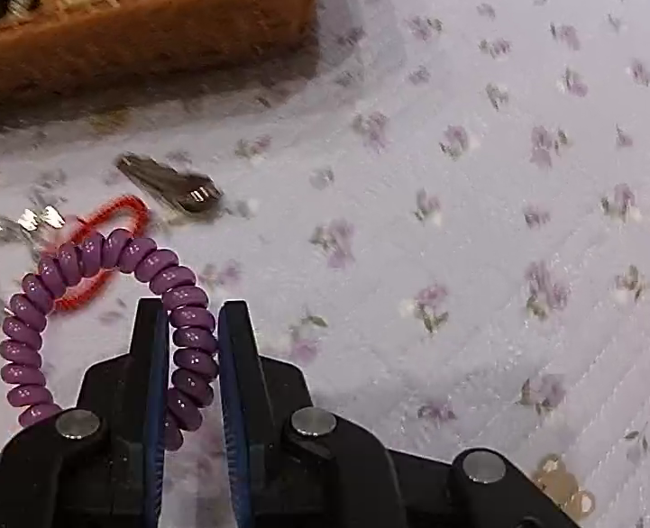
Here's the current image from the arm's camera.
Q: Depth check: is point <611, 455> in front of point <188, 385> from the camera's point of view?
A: no
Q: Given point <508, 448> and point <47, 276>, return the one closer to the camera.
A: Point <47, 276>, by the look of it.
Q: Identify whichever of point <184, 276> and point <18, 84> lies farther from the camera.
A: It would be point <18, 84>.
